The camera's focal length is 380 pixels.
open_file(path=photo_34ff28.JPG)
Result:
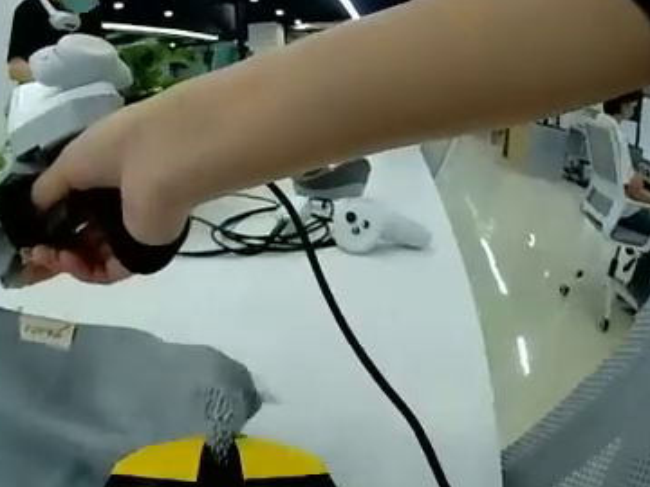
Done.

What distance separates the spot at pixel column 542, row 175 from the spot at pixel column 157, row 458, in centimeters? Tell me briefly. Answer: Just about 604.2 cm.
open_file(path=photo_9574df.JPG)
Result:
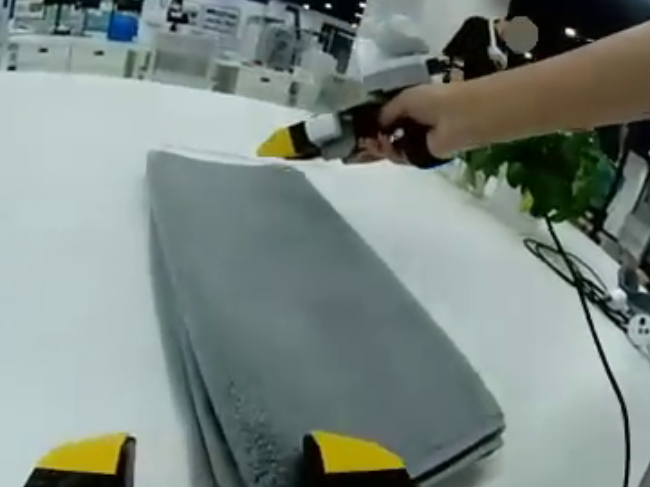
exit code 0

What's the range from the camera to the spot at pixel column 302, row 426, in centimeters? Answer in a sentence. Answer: I'd estimate 13.4 cm.
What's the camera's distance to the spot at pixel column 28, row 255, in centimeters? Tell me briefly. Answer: 19.2 cm or so.
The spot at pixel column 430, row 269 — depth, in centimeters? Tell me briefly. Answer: 40.2 cm, roughly.
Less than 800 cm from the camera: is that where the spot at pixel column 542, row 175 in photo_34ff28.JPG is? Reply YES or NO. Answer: YES.
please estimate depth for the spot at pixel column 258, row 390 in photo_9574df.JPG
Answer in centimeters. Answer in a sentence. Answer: I'd say 14.4 cm.
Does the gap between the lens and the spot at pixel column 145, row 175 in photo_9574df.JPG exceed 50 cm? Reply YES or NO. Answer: NO.
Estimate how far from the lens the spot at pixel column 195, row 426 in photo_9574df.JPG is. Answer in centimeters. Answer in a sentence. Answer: The spot at pixel column 195, row 426 in photo_9574df.JPG sits about 14.8 cm away.
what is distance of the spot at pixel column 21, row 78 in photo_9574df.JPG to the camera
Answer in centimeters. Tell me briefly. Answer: Depth: 63.8 cm.
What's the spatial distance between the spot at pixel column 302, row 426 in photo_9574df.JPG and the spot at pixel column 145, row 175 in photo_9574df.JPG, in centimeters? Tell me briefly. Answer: About 31.5 cm, straight-line.
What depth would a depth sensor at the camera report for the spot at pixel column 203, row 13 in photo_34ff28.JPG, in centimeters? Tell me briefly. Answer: Roughly 160.6 cm.
